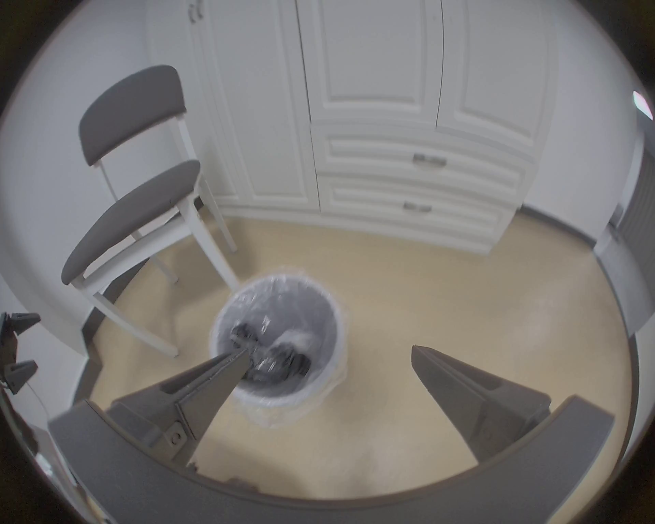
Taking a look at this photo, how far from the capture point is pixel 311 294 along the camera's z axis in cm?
33.2

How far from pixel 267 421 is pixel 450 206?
88.7cm

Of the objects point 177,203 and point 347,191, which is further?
point 347,191

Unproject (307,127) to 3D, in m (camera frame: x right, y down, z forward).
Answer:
(-0.067, -0.459, 0.511)

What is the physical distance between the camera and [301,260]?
703 mm

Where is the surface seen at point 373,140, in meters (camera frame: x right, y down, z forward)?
(0.145, -0.388, 0.483)

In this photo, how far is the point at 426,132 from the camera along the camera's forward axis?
41.1cm

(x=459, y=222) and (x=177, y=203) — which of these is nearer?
(x=177, y=203)

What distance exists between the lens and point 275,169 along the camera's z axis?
67.3cm

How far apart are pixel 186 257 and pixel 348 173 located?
2.927 ft

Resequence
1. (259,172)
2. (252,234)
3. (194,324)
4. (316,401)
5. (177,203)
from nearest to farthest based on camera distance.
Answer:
1. (177,203)
2. (316,401)
3. (194,324)
4. (259,172)
5. (252,234)

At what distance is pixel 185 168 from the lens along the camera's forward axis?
1.094ft

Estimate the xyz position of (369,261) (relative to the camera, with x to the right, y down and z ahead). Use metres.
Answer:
(0.164, -0.006, 0.674)

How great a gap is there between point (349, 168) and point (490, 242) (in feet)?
2.190

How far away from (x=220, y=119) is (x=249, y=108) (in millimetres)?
166

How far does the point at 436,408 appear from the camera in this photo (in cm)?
32.4

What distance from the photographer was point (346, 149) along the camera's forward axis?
533mm

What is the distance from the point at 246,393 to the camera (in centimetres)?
20.5

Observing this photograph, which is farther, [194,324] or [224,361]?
[194,324]

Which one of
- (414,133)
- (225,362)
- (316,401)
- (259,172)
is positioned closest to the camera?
(225,362)

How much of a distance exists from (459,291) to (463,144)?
49.2 centimetres

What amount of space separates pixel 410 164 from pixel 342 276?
1.475 feet

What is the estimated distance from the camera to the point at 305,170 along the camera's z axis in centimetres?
64.2
